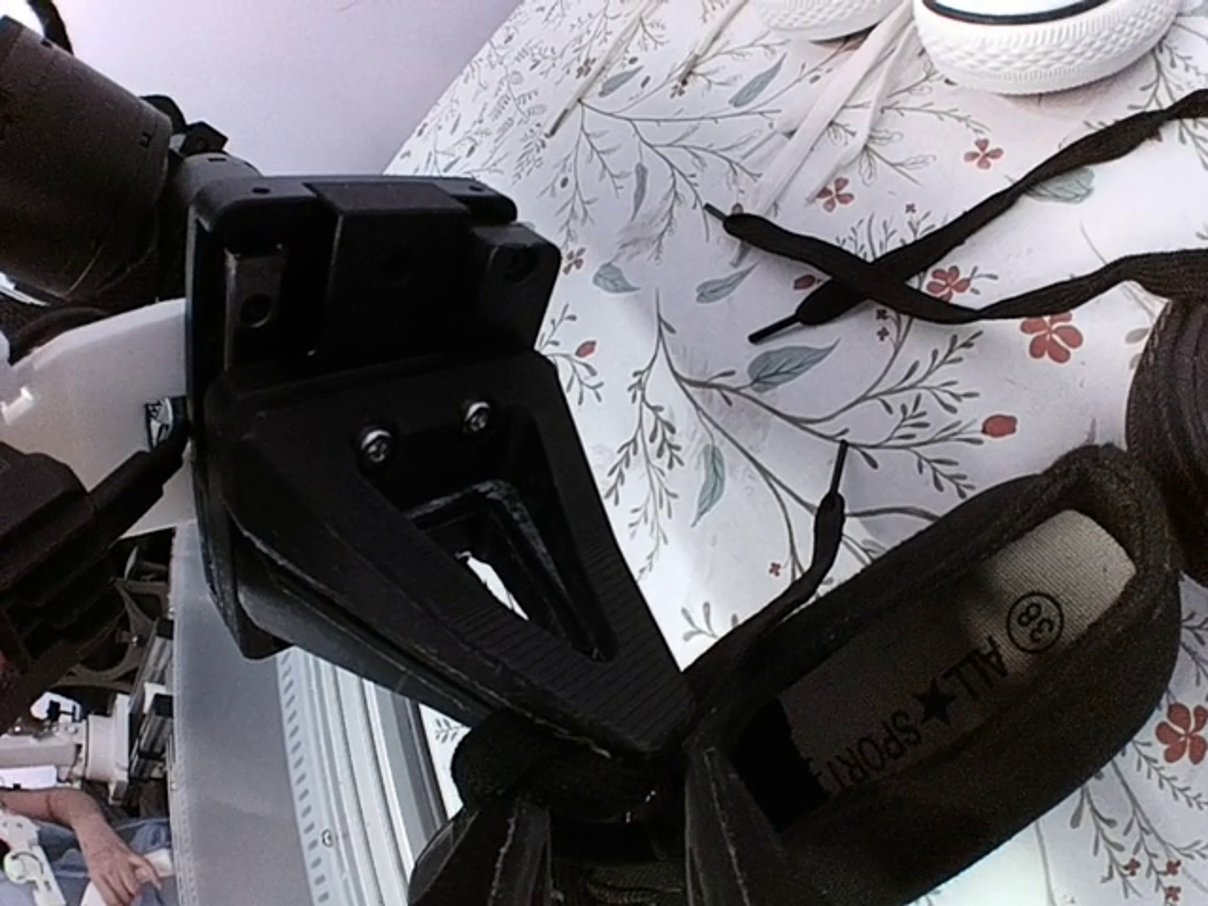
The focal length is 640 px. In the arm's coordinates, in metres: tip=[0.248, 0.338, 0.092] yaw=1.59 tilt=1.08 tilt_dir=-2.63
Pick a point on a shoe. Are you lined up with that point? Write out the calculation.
Shoe: at (1025, 46)
Spot straight below the gripper: (615, 778)
Gap right in the image ~ 0.113 m
Gap up in the image ~ 0.158 m
Image right, in the arm's axes = (cos(yaw), sin(yaw)) = (cos(1.59), sin(1.59)) = (-0.019, 1.000)
Image up, in the arm's axes = (-sin(yaw), cos(yaw)) = (-1.000, -0.019)
Move = gap right * image right + gap up * image up = 0.113 * (-0.019, 1.000) + 0.158 * (-1.000, -0.019) = (-0.160, 0.110) m
Target = tip + move = (0.248, 0.338) + (-0.160, 0.110) = (0.088, 0.448) m
Distance to move = sqrt((-0.160)**2 + 0.110**2) = 0.194 m
Lined up (within 0.02 m)? 0.194 >= 0.02, so no
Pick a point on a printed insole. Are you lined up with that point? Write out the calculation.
Printed insole: at (929, 674)
Spot straight below the gripper: (615, 778)
Gap right in the image ~ 0.034 m
Gap up in the image ~ 0.014 m
Image right, in the arm's axes = (cos(yaw), sin(yaw)) = (cos(1.59), sin(1.59)) = (-0.019, 1.000)
Image up, in the arm's axes = (-sin(yaw), cos(yaw)) = (-1.000, -0.019)
Move = gap right * image right + gap up * image up = 0.034 * (-0.019, 1.000) + 0.014 * (-1.000, -0.019) = (-0.015, 0.034) m
Target = tip + move = (0.248, 0.338) + (-0.015, 0.034) = (0.233, 0.372) m
Distance to move = sqrt((-0.015)**2 + 0.034**2) = 0.037 m
Lined up (within 0.02 m)? 0.037 >= 0.02, so no
